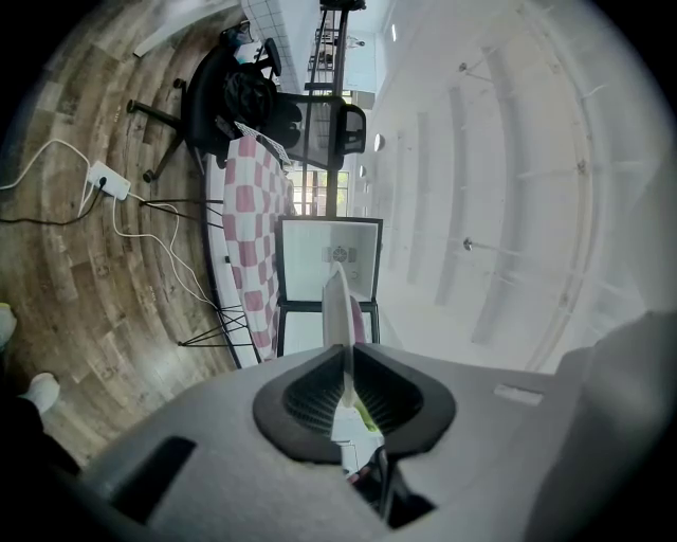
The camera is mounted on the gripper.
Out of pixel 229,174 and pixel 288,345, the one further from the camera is pixel 288,345.
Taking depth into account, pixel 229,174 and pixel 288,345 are 70.1 cm apart.
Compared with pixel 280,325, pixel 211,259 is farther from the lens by 41.8 cm.
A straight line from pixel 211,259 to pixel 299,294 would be 90.5 cm long.
